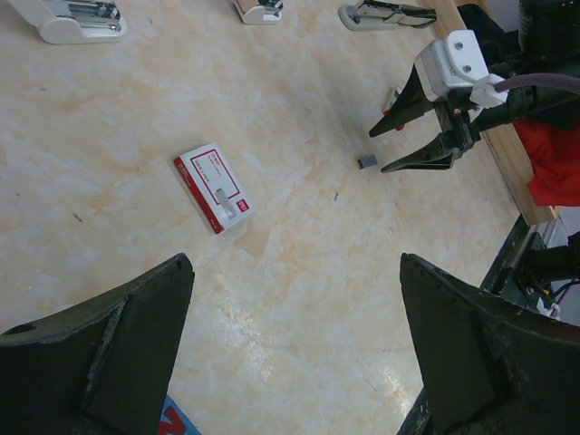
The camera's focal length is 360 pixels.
Between the spot at pixel (356, 128) and the spot at pixel (547, 61), the one more in the foreground is the spot at pixel (547, 61).
The distance from the camera to the spot at pixel (357, 344) is 13.9 in.
Along the camera's viewing axis, the spot at pixel (346, 203) is 15.8 in out.
Subtracting the depth of the spot at pixel (187, 194) from that of the spot at pixel (546, 288) gives 14.9 in.
